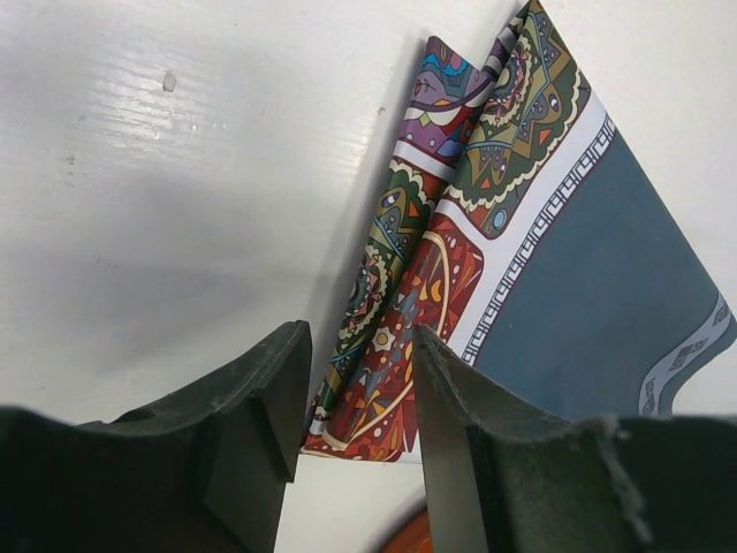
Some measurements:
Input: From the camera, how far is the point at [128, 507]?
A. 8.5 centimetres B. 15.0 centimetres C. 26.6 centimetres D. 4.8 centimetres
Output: D
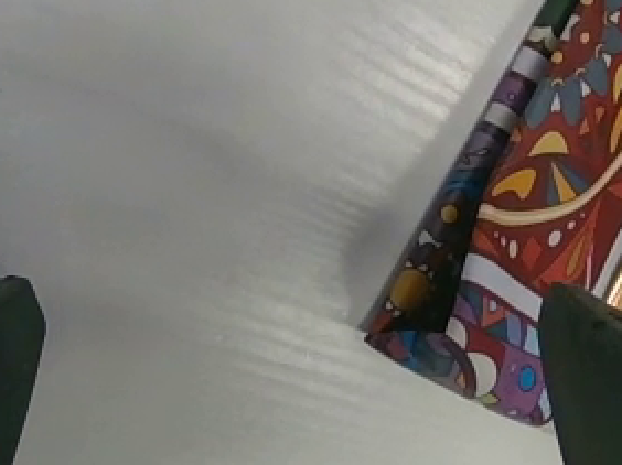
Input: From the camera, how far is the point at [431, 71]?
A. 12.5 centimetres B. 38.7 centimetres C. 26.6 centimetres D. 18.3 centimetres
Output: D
